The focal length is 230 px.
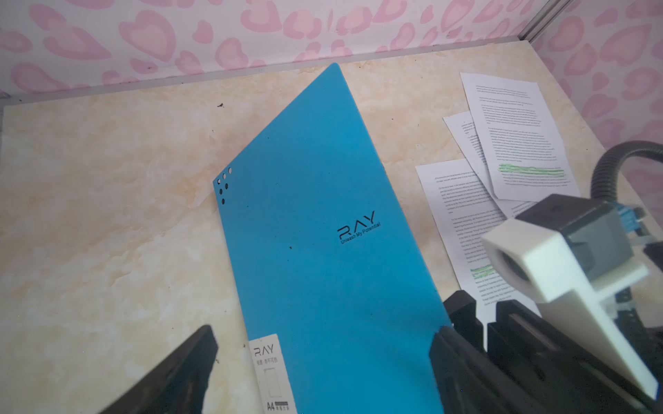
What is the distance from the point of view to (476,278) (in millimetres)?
382

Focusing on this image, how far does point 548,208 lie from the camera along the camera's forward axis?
0.12 m

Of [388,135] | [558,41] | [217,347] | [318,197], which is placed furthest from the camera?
[558,41]

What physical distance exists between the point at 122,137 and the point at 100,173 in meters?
0.06

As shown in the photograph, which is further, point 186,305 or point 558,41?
point 558,41

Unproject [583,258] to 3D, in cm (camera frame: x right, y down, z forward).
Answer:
(11.7, 2.2, 10.4)

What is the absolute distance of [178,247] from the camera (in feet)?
1.07

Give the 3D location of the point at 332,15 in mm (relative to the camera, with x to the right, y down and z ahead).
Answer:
(18, -336, 434)

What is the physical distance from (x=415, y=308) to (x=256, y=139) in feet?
0.81

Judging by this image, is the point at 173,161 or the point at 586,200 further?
the point at 173,161

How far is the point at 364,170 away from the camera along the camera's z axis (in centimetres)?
20.0

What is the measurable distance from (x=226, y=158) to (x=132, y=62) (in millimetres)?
224

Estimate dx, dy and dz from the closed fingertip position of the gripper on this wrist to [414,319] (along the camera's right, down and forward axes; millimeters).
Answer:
(68, 27, 77)

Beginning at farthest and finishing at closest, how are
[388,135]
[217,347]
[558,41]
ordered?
[558,41] → [388,135] → [217,347]

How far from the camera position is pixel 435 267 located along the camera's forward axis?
1.232 ft

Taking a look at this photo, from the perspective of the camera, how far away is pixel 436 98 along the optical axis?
0.50 meters

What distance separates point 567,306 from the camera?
0.12 meters

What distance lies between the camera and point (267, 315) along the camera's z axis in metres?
0.27

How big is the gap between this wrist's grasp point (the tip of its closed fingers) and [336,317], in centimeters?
12.7

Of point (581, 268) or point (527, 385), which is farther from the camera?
point (527, 385)

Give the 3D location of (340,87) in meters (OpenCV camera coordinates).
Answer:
(0.016, -0.104, 0.218)

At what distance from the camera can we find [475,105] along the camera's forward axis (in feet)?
1.68

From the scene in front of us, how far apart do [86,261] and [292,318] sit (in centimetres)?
28.6

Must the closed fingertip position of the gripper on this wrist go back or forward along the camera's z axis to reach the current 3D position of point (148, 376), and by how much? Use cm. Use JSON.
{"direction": "back", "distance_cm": 2.6}

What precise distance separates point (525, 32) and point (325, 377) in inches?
36.21

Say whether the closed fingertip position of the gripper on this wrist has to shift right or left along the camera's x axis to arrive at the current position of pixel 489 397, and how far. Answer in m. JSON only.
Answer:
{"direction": "right", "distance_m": 0.047}
